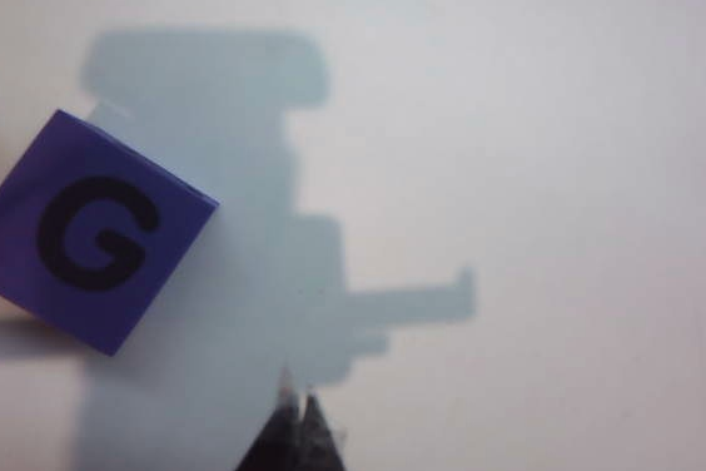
Would the gripper still be short of the purple block after advancing 8 centimeters in the direction it points? Answer: No.
How far do I shift left or right to line up with the purple block, in centimeters? Answer: Left 6.6 centimeters.
